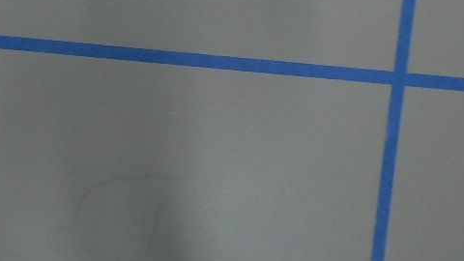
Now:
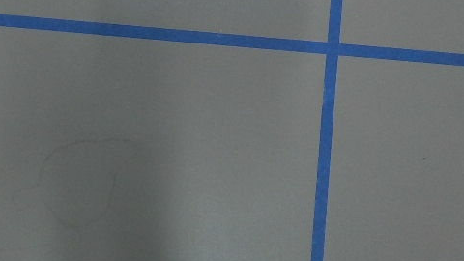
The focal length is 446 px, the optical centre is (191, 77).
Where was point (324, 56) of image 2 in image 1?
[388, 87]
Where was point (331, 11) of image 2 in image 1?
[398, 36]
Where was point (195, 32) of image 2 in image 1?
[246, 58]
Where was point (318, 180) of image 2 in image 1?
[377, 222]
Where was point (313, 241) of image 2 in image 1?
out of view
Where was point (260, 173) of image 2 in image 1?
[314, 214]
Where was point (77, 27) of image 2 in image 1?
[115, 52]
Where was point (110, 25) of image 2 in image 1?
[151, 50]
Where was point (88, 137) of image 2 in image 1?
[127, 173]
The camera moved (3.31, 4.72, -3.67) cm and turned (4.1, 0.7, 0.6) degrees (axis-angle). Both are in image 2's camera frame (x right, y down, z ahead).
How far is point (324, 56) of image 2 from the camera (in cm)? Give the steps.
Match in image 1: (388, 87)
Lens distortion: small
Corrected for the turn = (388, 87) rotated by (-4.1, -0.7, -0.6) degrees = (383, 117)
Disparity in y = 117 - 56 = 61 px
Pixels from centre = 117 - 77 = 40 px
Depth = (focal length * move down - pixels from centre * move ahead) / disparity = (446 * 4.72 - 40 * (-3.67)) / 61 = (2105.12 - (-146.8)) / 61 = 2251.92 / 61 = 36.9 cm
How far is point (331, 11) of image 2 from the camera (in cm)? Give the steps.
Match in image 1: (398, 36)
Lens distortion: small
Corrected for the turn = (398, 36) rotated by (-4.1, -0.7, -0.6) degrees = (390, 66)
Disparity in x = 390 - 331 = 59 px
Pixels from centre = 390 - 191 = 199 px
Depth = (focal length * move right - pixels from centre * move ahead) / disparity = (446 * 3.31 - 199 * (-3.67)) / 59 = (1476.26 - (-730.33)) / 59 = 2206.59 / 59 = 37.4 cm
